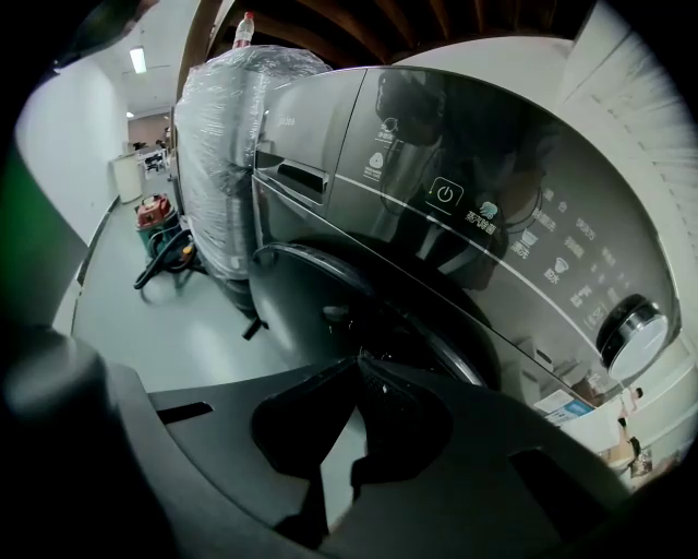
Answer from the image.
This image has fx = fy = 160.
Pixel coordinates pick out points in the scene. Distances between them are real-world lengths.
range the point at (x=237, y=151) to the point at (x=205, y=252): 50 centimeters.
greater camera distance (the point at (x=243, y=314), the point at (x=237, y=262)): The point at (x=243, y=314).
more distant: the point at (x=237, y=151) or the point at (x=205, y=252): The point at (x=205, y=252).
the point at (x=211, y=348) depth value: 57 centimeters.
